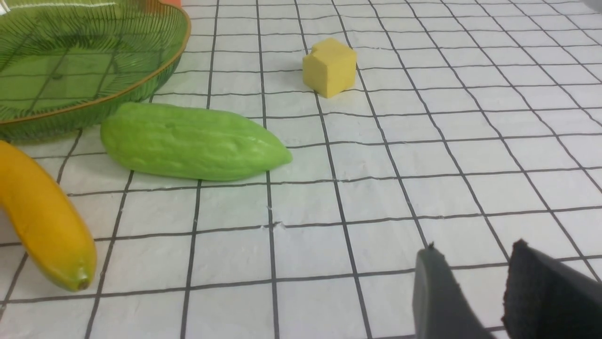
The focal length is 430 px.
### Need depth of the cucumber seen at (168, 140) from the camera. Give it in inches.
Around 11 inches.

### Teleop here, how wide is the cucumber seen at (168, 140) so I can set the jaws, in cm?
My estimate is 5 centimetres.

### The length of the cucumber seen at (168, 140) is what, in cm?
About 13 centimetres, I think.

